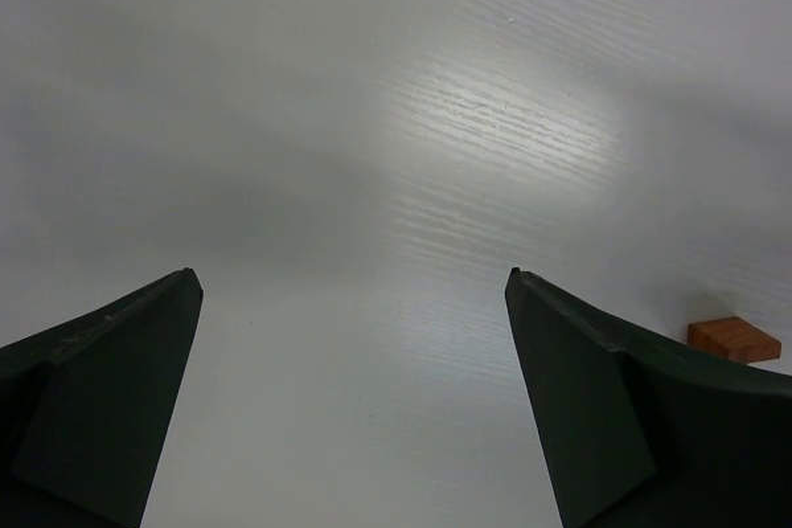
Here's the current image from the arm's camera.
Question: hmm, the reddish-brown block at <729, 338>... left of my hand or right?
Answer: That's right.

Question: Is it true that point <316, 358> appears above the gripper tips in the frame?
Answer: No.

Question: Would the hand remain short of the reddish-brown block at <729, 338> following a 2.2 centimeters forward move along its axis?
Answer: yes

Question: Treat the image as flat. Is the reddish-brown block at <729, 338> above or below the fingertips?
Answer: The reddish-brown block at <729, 338> appears below the fingertips in the image.

